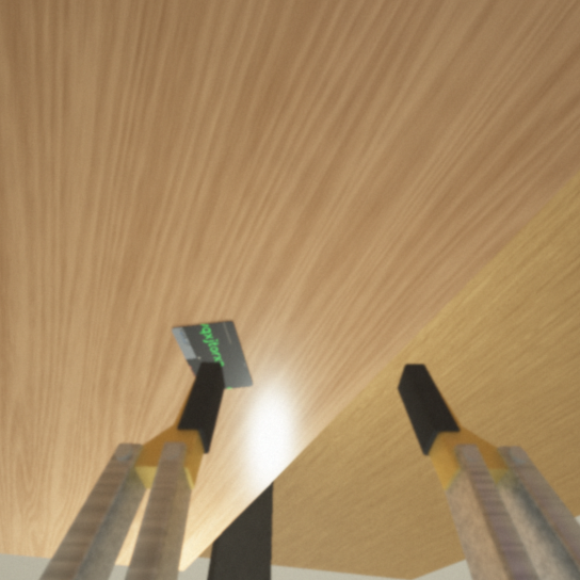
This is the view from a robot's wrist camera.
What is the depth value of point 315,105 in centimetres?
About 15.1 centimeters

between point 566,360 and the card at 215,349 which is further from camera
Point 566,360

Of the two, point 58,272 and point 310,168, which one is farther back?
Point 58,272

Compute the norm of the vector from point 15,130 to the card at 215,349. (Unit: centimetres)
About 19.2 centimeters

